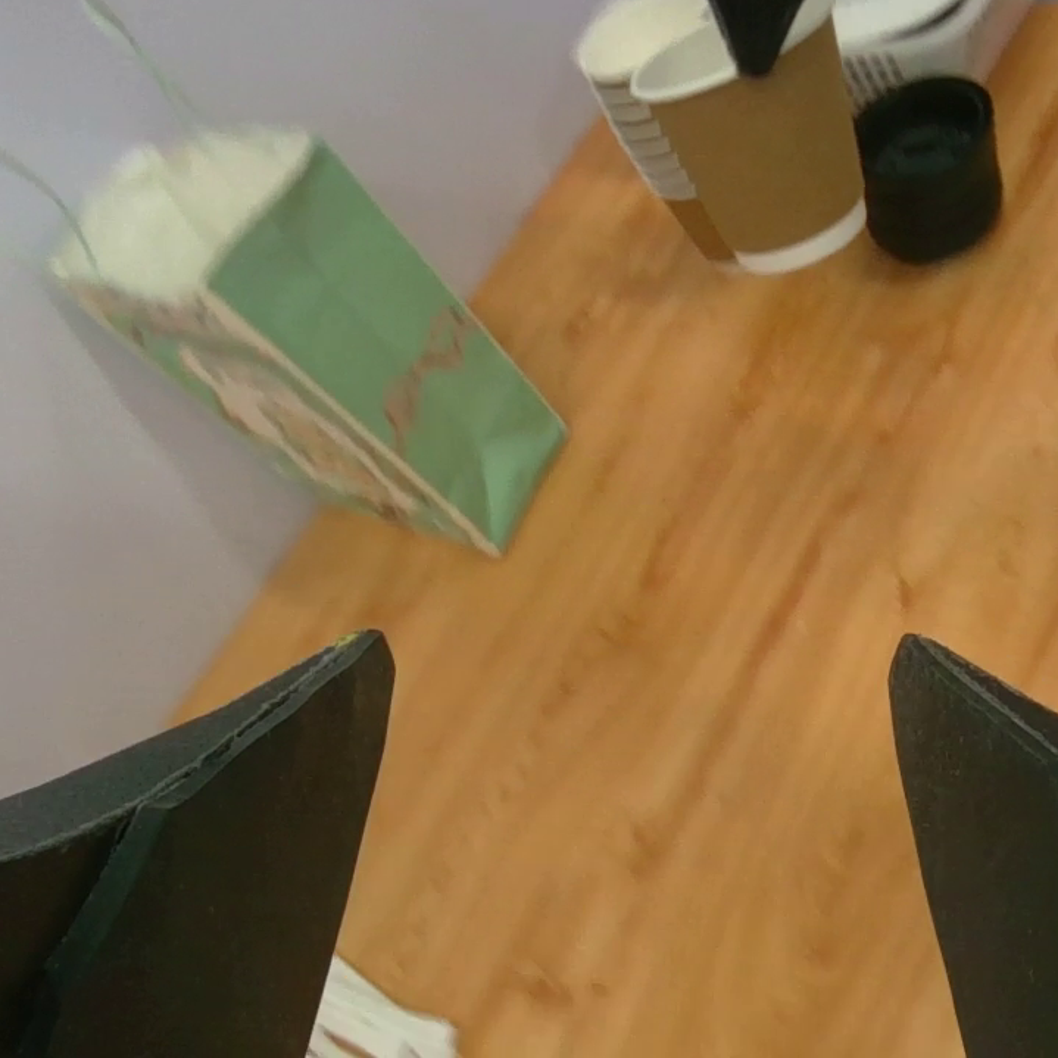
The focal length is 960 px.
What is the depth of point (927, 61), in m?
0.61
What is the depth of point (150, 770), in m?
0.09
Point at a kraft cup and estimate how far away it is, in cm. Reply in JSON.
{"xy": [757, 133], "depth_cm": 36.6}
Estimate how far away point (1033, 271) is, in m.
0.60
